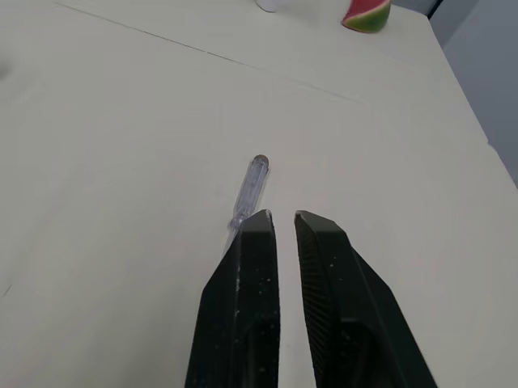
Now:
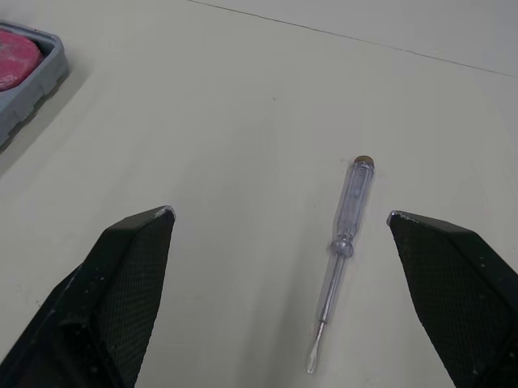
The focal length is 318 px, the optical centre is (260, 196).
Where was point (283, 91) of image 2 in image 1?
[198, 103]
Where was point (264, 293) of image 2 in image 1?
[170, 257]
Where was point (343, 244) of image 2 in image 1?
[240, 220]
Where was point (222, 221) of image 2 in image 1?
[136, 199]
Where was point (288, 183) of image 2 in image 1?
[197, 173]
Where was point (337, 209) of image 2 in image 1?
[237, 194]
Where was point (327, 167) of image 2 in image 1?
[231, 163]
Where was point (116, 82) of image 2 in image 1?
[40, 80]
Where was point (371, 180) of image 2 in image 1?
[266, 174]
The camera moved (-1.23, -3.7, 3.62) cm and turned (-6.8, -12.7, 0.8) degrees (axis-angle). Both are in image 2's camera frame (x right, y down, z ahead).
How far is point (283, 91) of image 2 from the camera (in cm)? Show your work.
Match in image 1: (198, 103)
Lens distortion: small
Corrected for the turn = (198, 103) rotated by (6.8, 12.7, -0.8) degrees = (267, 63)
Shift in y = 63 − 91 = -28 px
Pixels from centre = 63 − 196 = -133 px
Depth = (focal length × move down − pixels from centre × move ahead) ÷ shift = (318 × (-3.7) − (-133) × 3.62) ÷ (-28) = (-1176.6 − (-481.46)) ÷ (-28) = -695.14 ÷ (-28) = 24.8 cm
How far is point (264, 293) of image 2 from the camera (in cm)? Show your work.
Match in image 1: (170, 257)
Lens distortion: small
Corrected for the turn = (170, 257) rotated by (6.8, 12.7, -0.8) degrees = (244, 218)
Shift in y = 218 − 293 = -75 px
Pixels from centre = 218 − 196 = 22 px
Depth = (focal length × move down − pixels from centre × move ahead) ÷ shift = (318 × (-3.7) − 22 × 3.62) ÷ (-75) = (-1176.6 − 79.64) ÷ (-75) = -1256.24 ÷ (-75) = 16.7 cm
